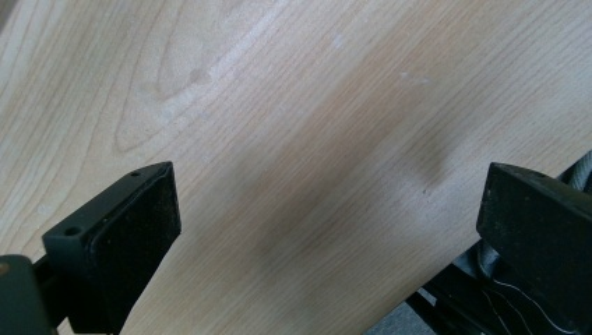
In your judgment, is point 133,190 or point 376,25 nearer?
point 133,190

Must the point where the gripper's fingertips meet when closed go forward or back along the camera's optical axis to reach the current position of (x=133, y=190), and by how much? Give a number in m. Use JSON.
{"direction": "back", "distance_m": 0.040}

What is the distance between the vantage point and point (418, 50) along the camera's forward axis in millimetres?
102

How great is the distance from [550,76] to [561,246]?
6.5cm

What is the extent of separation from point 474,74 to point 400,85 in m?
0.024

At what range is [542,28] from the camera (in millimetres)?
96

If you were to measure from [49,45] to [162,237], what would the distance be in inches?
3.63

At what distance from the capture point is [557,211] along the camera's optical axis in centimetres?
6.5

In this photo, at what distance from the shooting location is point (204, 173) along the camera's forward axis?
121 millimetres

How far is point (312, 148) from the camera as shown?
114 millimetres

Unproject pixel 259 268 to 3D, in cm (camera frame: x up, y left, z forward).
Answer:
(-4.3, 1.6, 13.0)

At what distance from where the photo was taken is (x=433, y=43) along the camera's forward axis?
0.101 metres

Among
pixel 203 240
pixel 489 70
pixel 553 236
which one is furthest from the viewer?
pixel 203 240

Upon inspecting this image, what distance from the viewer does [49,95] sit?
0.118 m

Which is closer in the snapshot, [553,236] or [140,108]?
[553,236]

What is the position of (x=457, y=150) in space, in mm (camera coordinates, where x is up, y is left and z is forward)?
(6, -58, 109)

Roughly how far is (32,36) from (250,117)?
87 millimetres

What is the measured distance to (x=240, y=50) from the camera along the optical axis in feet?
0.353

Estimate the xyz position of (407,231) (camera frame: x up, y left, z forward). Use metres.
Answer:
(-0.025, -0.044, 0.119)

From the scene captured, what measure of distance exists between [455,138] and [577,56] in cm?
4.4

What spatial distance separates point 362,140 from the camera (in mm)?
112

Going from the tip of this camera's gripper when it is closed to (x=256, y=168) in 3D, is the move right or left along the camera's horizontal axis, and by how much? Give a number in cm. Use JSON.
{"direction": "left", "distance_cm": 2.5}

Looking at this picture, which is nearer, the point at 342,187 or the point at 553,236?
the point at 553,236

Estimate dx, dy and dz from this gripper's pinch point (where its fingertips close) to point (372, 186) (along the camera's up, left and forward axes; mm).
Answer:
(-5, -19, 4)

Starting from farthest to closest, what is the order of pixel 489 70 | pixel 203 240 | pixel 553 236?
pixel 203 240
pixel 489 70
pixel 553 236

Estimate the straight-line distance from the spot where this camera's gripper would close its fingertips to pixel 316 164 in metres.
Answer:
0.006

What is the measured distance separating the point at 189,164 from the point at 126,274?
0.197 feet
